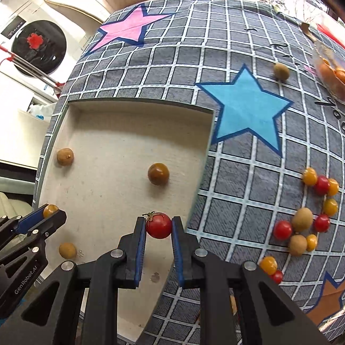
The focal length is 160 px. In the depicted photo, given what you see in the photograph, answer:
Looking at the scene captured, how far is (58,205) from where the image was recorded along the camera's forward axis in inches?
7.81

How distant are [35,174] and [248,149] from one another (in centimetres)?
96.3

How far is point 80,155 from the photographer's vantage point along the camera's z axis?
0.667 feet

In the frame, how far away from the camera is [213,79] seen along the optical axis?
18.6 cm

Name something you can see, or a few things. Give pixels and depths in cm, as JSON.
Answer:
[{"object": "small red cherry tomato", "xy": [159, 226], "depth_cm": 10.7}]

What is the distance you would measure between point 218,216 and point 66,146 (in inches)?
9.11

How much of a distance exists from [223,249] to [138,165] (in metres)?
0.132

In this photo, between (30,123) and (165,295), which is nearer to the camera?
(165,295)

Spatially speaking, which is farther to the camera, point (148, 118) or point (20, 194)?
point (20, 194)

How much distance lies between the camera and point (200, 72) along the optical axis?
7.52 inches

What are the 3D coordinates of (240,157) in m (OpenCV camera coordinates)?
(0.073, -0.017, 0.165)

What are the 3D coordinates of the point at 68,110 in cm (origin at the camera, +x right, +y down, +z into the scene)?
(-15.1, -9.5, 19.4)

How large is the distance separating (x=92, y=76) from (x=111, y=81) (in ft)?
0.163

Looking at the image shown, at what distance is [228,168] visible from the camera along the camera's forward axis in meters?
0.165

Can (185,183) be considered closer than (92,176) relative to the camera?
Yes

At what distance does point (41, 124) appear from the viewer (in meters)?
0.623

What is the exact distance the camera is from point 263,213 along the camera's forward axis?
5.91 inches

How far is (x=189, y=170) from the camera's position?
0.561 ft
